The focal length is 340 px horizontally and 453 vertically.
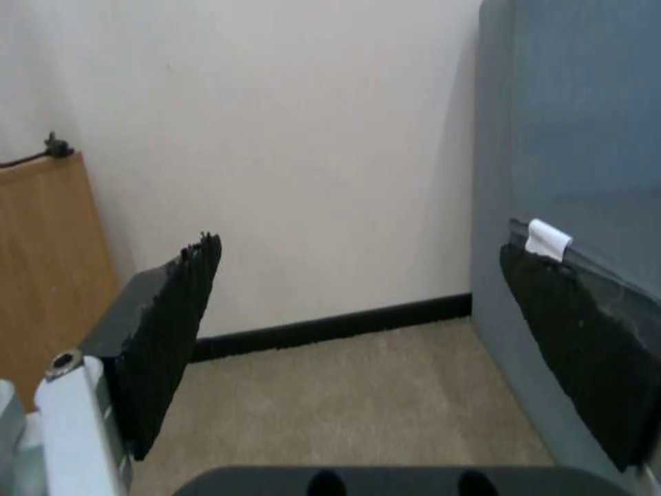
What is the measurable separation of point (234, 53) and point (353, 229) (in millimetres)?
394

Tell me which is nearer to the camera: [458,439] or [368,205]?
[458,439]

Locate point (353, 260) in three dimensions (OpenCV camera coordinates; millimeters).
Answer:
(55, 23, 837)

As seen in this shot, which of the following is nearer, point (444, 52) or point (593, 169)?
point (593, 169)

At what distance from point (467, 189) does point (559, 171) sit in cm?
21.5

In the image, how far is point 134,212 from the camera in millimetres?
770

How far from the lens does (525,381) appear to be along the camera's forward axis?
0.615 metres

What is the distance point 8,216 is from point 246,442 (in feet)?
1.569

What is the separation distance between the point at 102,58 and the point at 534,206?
87.2cm

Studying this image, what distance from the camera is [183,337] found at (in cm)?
9.5

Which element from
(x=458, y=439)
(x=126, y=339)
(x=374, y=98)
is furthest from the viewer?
(x=374, y=98)

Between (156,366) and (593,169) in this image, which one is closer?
(156,366)

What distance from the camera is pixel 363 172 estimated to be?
781 mm

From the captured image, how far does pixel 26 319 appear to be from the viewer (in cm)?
49.8

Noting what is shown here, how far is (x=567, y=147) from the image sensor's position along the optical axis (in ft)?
1.968

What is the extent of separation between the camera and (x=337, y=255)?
831mm

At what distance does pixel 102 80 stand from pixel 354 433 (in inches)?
29.65

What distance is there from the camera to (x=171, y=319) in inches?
3.52

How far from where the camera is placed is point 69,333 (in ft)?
1.890

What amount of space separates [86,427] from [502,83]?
2.358 feet

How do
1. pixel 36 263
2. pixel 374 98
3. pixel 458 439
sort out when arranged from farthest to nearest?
pixel 374 98
pixel 458 439
pixel 36 263

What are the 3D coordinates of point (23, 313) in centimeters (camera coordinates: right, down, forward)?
(-45.9, 7.4, 49.3)

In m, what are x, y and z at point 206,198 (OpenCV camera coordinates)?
(-0.291, -0.086, 0.774)
